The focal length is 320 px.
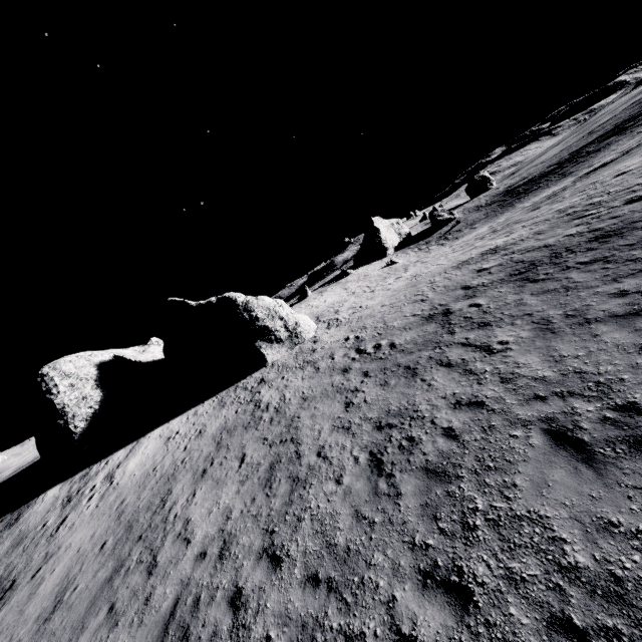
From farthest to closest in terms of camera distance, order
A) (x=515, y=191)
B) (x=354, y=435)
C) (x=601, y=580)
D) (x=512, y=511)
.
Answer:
1. (x=515, y=191)
2. (x=354, y=435)
3. (x=512, y=511)
4. (x=601, y=580)

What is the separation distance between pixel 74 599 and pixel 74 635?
1.85 meters

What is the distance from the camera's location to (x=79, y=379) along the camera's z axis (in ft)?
69.2

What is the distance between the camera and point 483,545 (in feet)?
16.3

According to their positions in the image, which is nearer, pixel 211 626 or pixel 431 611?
pixel 431 611

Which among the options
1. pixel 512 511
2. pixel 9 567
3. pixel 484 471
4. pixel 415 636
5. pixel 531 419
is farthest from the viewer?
pixel 9 567

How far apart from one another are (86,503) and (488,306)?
2085 cm

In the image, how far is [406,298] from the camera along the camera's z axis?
800 inches

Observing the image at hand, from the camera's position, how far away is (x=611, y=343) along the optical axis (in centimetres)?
698

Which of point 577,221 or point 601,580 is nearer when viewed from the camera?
point 601,580

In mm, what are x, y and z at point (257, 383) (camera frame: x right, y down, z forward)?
(-3944, 3882, 19875)

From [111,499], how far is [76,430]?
7.62 m

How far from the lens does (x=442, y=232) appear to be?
2147 inches

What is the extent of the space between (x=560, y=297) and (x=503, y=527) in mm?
7675

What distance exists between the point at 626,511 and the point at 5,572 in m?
21.7

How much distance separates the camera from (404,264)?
46.2 meters

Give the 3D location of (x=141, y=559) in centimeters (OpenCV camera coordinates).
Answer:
(-554, 737, 993)

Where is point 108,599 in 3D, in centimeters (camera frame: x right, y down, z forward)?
(-599, 786, 906)

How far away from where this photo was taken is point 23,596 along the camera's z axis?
11.6 m

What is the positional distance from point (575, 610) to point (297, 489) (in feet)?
21.1

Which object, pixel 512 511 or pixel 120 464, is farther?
pixel 120 464

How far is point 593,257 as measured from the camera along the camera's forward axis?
35.4 feet

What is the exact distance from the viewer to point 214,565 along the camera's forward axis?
804 cm
